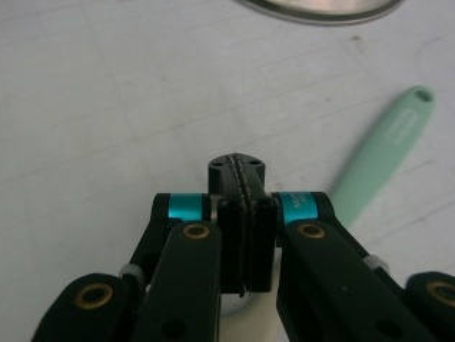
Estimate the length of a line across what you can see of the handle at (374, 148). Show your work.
Physical size ≈ 2.0 cm
Endpoints: (360, 138), (397, 165)
Size in the image = √((397 - 360)² + (165 - 138)²) = 46 px
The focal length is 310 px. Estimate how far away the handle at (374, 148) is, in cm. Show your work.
Depth = focal length · physical size / size in the image = 310 · 2.0 / 46 = 13.5 cm
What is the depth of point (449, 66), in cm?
17.2
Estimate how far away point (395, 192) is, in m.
0.132
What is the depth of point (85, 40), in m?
0.163
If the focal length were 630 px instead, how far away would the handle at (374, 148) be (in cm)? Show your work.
Depth = focal length · physical size / size in the image = 630 · 2.0 / 46 = 27.4 cm
